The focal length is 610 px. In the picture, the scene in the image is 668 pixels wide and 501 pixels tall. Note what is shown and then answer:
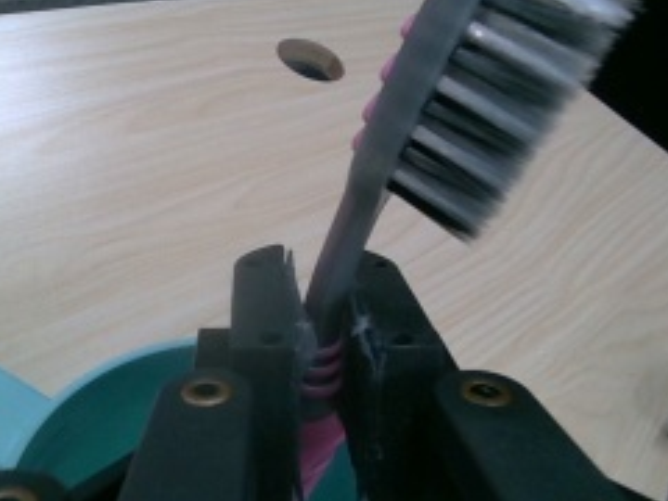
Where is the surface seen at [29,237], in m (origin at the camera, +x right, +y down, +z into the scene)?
(-0.129, -0.005, 0.240)

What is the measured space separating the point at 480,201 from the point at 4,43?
322 millimetres

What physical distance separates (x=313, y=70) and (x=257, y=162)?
4.96 inches

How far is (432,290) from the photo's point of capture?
31.5 centimetres

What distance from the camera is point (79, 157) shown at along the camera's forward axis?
0.280 m

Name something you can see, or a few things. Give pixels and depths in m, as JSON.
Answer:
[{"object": "toothbrush", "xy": [441, 104], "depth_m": 0.080}]

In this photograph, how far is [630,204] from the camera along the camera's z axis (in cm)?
45.1

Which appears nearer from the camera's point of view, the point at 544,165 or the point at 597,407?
the point at 597,407

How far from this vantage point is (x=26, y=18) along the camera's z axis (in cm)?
33.1

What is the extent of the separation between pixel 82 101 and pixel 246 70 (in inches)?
4.45

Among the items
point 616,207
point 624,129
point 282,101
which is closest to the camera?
point 282,101

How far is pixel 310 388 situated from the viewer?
0.309 ft

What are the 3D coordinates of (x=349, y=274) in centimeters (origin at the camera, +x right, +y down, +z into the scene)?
(0.2, 0.4, 9.2)

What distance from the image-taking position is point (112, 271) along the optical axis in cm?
24.7

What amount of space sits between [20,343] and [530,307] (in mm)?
252

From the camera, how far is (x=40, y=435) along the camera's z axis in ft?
0.335

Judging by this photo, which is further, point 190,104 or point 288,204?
point 190,104

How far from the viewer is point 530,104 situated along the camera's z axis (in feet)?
0.254
